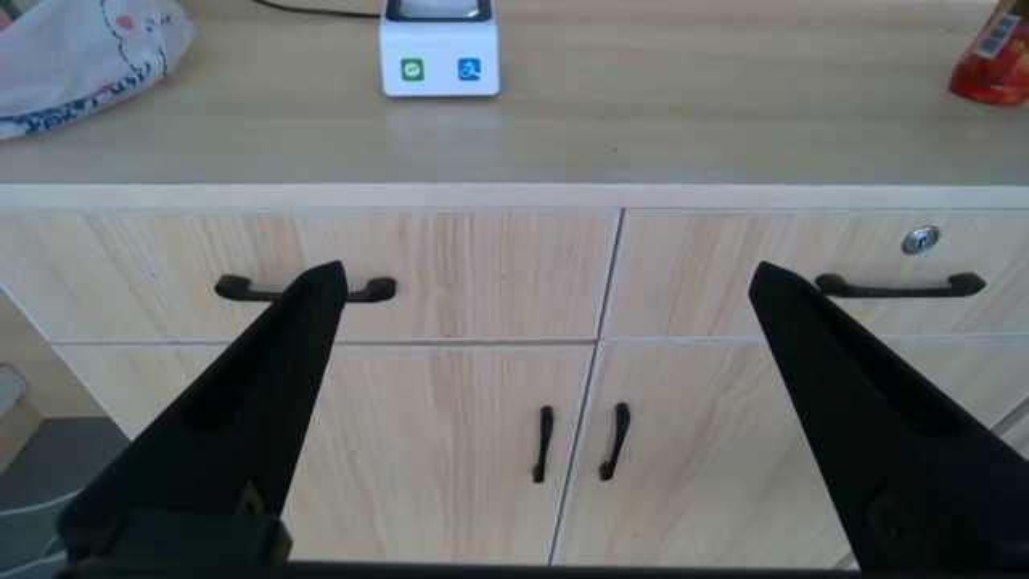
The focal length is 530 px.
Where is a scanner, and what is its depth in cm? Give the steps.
Position in the image: (439, 49)
Opposite edges: (380, 49), (499, 49)
Span in pixels = 499 - 380 = 119 px
Actual span ~ 9.1 cm
Depth = focal length * actual span / span in pixels = 530 * 9.1 / 119 = 40.5 cm
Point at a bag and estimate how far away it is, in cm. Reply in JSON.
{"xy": [81, 65], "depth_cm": 38.3}
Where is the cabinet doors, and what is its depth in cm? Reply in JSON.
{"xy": [483, 418], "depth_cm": 50.5}
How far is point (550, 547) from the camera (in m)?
0.720
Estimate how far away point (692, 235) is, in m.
0.367
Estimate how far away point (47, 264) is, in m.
0.371
